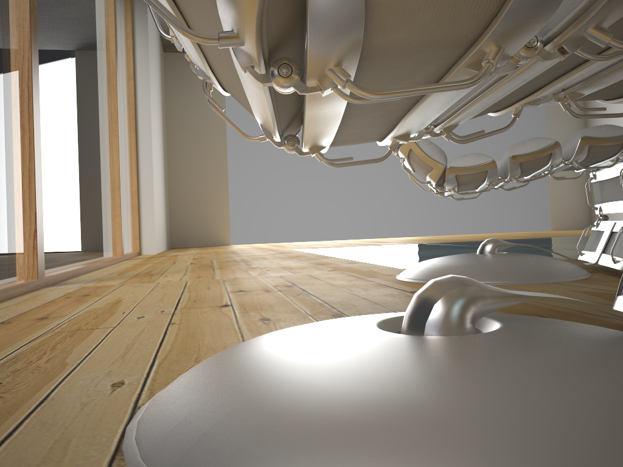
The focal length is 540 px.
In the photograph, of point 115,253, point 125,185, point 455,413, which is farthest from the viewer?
point 125,185

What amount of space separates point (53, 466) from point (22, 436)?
79 millimetres

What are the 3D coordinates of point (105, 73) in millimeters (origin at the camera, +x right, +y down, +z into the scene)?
(-1270, -889, 3326)

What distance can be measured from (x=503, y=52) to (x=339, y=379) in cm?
24

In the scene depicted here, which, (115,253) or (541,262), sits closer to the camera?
(541,262)

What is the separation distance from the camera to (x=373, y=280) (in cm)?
159

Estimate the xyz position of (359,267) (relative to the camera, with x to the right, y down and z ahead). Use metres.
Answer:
(0.19, 0.20, 2.12)

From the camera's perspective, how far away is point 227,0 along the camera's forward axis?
285 mm

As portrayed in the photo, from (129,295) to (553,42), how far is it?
1330mm

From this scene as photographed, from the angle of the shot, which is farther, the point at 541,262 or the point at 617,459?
the point at 541,262

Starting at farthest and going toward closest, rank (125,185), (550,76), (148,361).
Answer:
(125,185) → (148,361) → (550,76)

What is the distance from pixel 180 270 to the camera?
93.2 inches

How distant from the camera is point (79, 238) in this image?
8.09 feet

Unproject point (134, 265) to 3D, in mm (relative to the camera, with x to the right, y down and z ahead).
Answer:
(-975, 265, 2974)

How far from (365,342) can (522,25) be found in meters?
0.26

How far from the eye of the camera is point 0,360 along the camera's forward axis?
721 mm

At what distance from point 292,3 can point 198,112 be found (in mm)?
6746

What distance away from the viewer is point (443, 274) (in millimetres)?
1442

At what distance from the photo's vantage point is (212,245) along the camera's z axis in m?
6.79

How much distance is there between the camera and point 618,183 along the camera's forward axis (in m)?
1.48

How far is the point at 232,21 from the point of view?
12.0 inches

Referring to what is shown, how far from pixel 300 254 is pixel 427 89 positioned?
3185 millimetres

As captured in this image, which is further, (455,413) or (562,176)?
(562,176)
